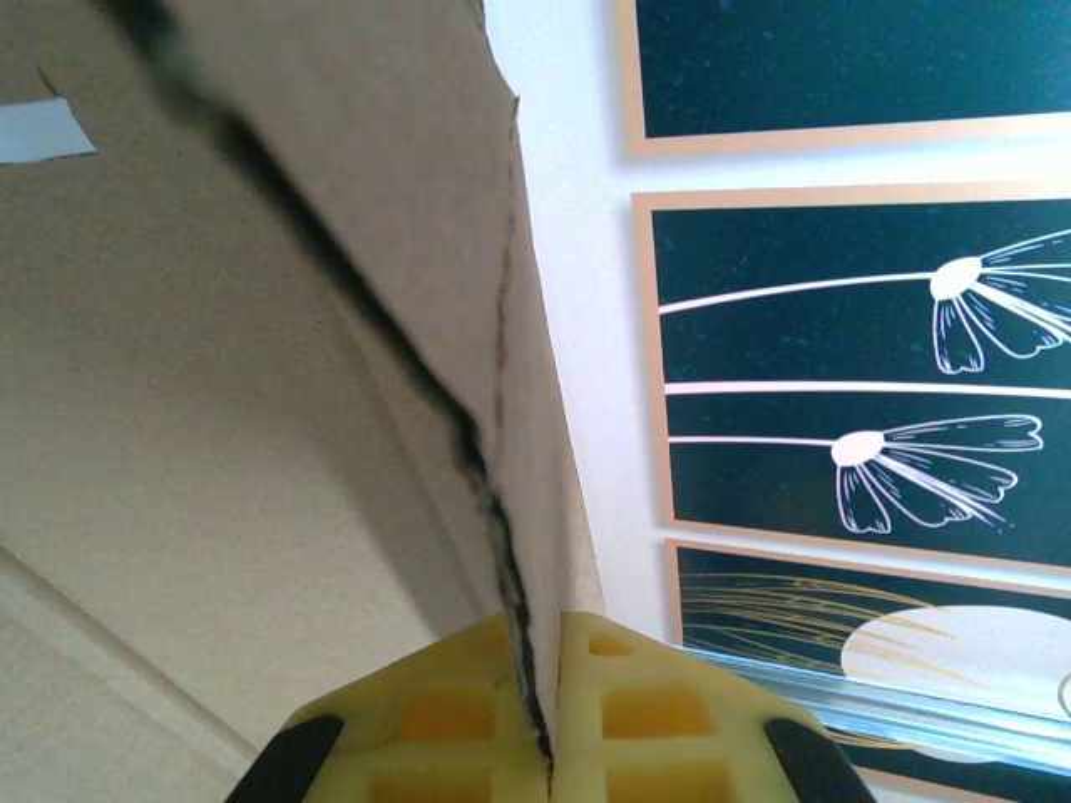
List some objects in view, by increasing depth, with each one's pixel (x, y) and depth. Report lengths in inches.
framed flower picture: [712, 76]; 12.8 in
framed flower picture: [874, 370]; 16.6 in
framed flower picture: [988, 644]; 23.4 in

